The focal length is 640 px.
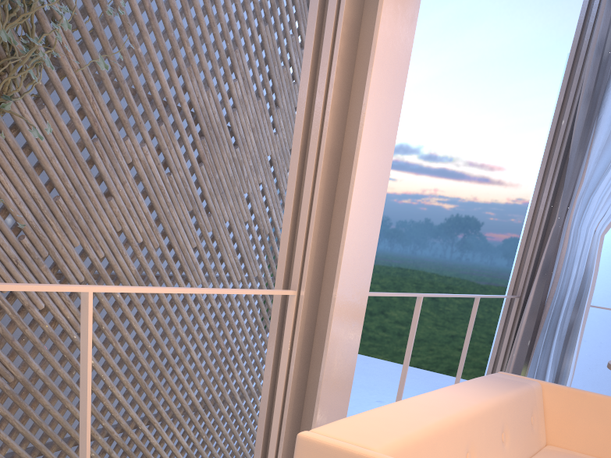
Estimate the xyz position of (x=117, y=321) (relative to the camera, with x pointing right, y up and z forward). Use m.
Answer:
(-0.89, -0.40, 3.13)

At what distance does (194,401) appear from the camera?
3766mm

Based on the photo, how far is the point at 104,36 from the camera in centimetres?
302

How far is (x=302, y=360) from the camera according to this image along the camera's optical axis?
1.49 meters

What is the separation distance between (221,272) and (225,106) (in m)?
0.81

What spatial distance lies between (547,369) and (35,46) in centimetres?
234

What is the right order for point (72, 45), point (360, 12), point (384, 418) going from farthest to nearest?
point (72, 45)
point (360, 12)
point (384, 418)

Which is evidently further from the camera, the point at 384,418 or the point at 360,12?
the point at 360,12

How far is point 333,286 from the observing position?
1.50 meters

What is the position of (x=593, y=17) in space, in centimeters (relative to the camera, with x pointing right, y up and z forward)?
(110, 74, 306)

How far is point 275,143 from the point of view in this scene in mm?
4335

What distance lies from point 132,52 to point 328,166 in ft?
6.66

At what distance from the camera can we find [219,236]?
3866mm

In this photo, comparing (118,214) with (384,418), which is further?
(118,214)

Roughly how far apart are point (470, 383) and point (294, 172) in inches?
22.7

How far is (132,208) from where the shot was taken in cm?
320

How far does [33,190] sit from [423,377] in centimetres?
978

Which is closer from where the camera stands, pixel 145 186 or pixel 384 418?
pixel 384 418

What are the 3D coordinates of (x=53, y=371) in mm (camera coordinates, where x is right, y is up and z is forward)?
(-1129, -582, 2864)

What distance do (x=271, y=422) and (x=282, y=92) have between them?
10.1ft

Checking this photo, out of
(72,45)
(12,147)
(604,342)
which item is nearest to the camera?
(12,147)

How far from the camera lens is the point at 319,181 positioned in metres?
1.46

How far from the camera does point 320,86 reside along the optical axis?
1.48m
